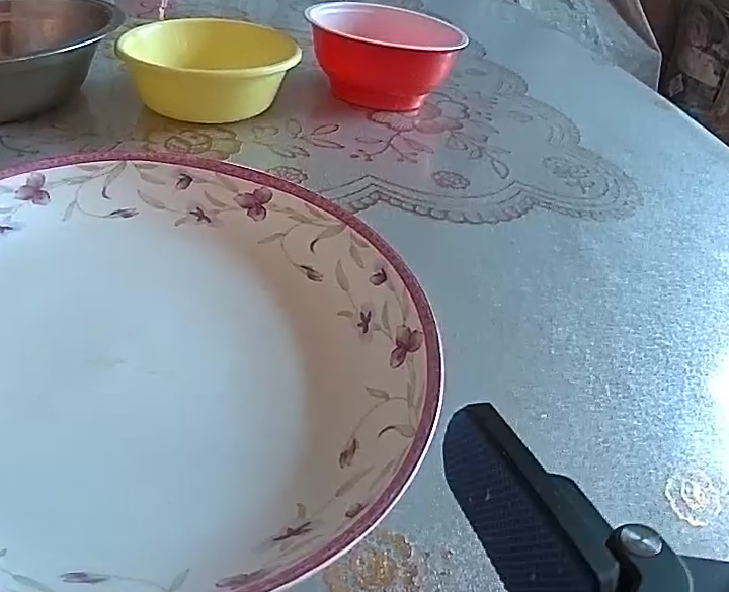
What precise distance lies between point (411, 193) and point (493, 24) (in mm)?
458

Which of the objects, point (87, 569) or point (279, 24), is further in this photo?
point (279, 24)

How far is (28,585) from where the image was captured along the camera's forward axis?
4.73 inches

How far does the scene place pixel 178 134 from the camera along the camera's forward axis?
0.34 m

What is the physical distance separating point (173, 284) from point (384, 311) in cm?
8.1

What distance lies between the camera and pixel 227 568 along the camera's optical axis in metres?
0.14

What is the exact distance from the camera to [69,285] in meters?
0.22

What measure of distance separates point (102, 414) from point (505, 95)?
1.361 feet

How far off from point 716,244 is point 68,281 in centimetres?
36.8

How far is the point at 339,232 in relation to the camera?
0.24m

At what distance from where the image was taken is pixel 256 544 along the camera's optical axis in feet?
0.50

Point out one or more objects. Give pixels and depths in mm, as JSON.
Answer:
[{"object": "table", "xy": [655, 284], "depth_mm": 304}]

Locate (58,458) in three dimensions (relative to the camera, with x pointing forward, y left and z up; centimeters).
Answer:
(16.1, 8.6, -5.0)

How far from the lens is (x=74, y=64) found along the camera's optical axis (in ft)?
1.02

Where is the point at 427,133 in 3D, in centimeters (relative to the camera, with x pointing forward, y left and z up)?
(39.5, -4.4, 10.3)

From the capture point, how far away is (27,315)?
0.654 ft

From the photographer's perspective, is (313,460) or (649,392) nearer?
(313,460)

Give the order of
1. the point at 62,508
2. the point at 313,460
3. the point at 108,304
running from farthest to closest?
the point at 108,304, the point at 313,460, the point at 62,508
